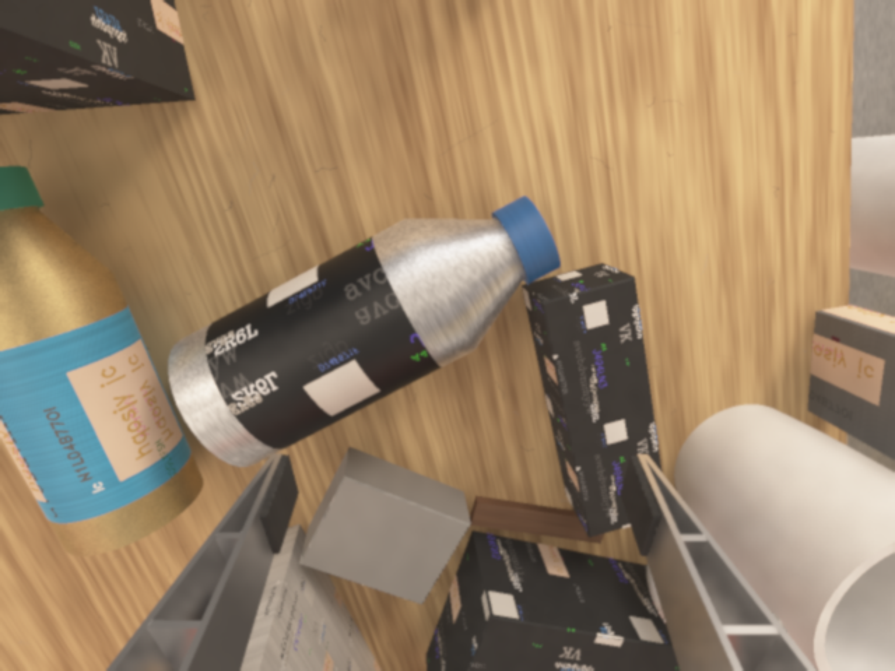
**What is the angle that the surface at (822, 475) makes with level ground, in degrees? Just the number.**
89

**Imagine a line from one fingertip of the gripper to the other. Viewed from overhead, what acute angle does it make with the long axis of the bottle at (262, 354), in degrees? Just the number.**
27

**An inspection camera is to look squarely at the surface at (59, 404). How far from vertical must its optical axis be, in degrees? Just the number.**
21

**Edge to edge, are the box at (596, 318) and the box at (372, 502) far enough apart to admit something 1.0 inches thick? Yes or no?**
yes

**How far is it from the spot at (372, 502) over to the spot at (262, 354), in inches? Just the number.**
3.5

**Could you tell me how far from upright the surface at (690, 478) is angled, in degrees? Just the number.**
5

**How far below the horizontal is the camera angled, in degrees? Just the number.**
72

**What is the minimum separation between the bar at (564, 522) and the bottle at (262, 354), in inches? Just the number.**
3.3

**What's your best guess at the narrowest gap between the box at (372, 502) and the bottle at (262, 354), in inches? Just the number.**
1.0

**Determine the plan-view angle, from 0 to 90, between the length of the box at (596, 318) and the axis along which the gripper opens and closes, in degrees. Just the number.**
76

